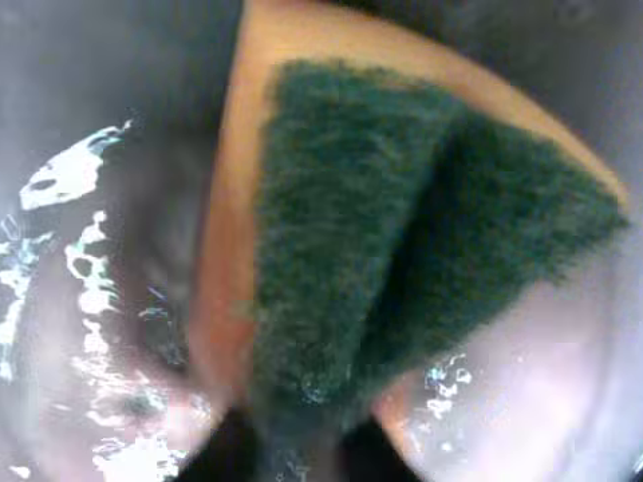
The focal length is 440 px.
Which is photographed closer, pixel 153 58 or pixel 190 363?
pixel 153 58

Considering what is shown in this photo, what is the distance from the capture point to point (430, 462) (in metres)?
0.107

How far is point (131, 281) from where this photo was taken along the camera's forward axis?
0.082 meters

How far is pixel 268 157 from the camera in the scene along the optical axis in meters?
0.067

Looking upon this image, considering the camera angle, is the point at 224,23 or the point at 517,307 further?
the point at 517,307

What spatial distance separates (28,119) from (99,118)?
0.012 meters

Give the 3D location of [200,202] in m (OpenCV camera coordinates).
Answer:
(-0.022, -0.007, 0.078)

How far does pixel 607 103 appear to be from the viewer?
0.082 m

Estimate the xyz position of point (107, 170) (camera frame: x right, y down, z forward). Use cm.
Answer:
(-3.7, -1.2, 7.4)

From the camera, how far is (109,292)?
0.271 ft

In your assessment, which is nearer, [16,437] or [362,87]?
[362,87]

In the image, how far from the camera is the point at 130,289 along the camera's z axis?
0.272 feet

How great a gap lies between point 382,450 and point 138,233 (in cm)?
5.5

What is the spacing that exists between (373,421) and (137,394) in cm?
5.2

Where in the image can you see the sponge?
(405, 255)

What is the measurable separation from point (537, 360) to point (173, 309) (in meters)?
0.080

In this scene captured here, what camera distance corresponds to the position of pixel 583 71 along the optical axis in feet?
0.259

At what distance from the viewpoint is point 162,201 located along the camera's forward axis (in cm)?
7.8
